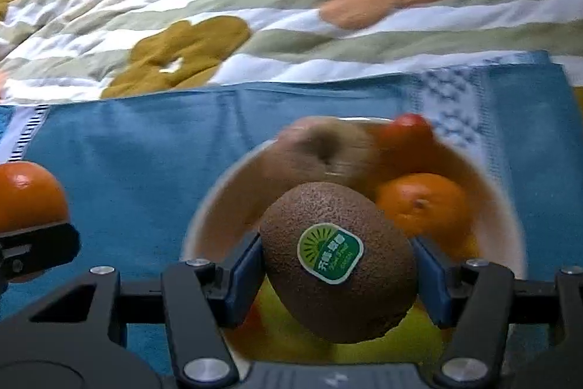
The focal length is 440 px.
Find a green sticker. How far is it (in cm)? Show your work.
Pixel: (332, 252)
Edges: (312, 275), (343, 228)
Size in pixels = sqrt((343 - 312)^2 + (275 - 228)^2) = 56 px
Real size: about 1.6 cm
Depth = focal length * real size / size in pixels = 440 * 1.6 / 56 = 12.6 cm
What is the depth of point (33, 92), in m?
0.804
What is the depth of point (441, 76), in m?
0.365
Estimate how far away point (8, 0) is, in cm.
101.8
